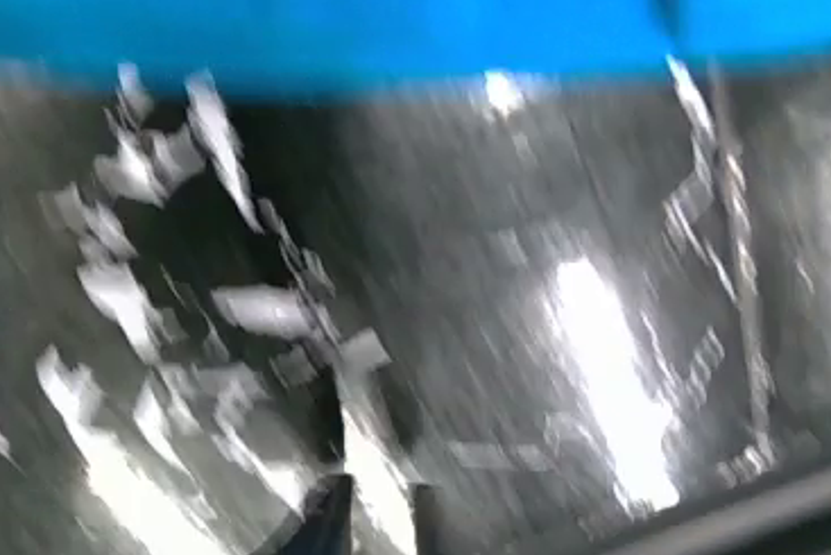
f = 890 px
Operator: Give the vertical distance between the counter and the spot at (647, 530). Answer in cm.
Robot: 0.0
